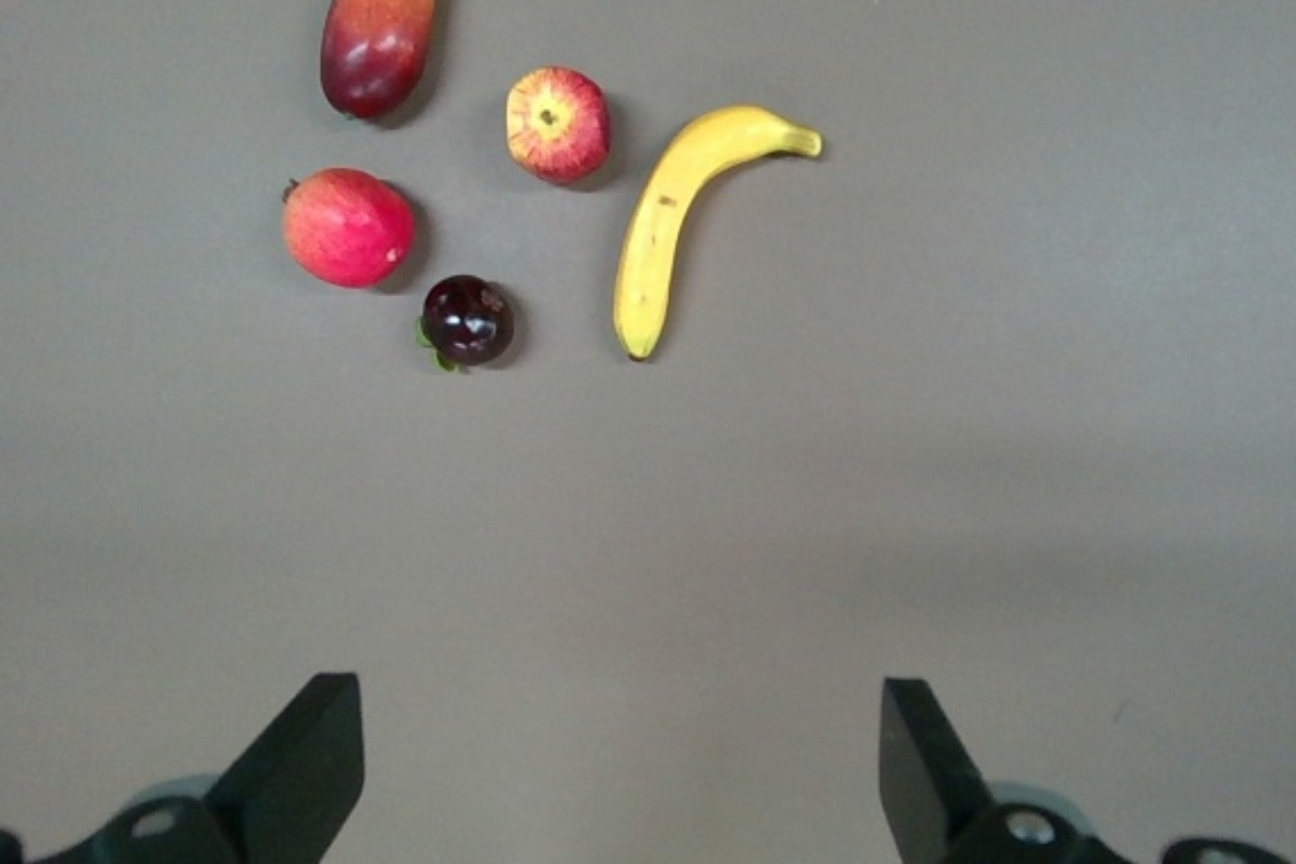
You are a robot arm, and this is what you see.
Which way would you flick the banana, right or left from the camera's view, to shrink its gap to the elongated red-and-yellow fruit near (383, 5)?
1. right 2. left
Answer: 2
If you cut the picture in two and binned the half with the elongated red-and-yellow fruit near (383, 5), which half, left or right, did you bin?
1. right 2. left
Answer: 2
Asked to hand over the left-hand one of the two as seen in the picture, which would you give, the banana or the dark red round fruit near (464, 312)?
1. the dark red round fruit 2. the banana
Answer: 1
